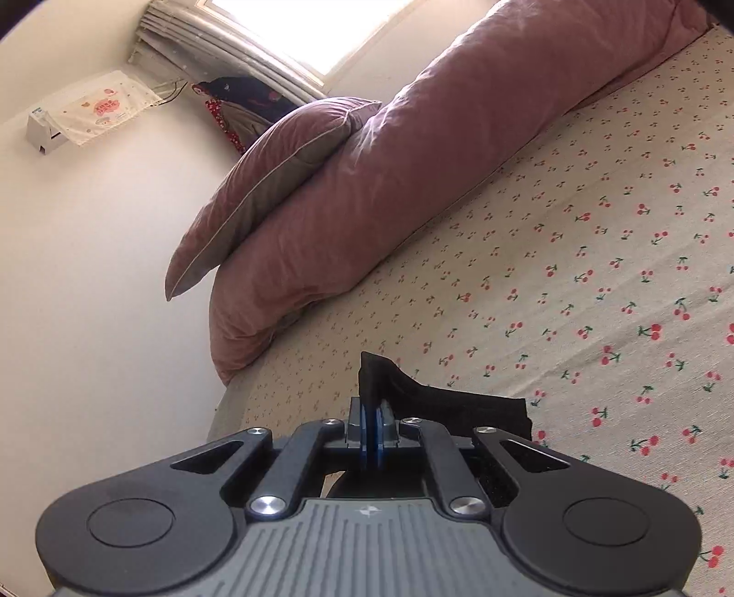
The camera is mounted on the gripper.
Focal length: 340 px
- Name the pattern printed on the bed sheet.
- The sheet has a pattern of small red cherries with green leaves.
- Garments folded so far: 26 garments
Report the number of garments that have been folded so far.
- So far, 26 garments have been folded.
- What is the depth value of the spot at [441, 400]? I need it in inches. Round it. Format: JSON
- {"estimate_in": 6}
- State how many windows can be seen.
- There is one window in view.
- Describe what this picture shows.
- A gripper holds a piece of black fabric above a bed with a cherry-print sheet and pink cushions, with a bright window and pale walls behind.
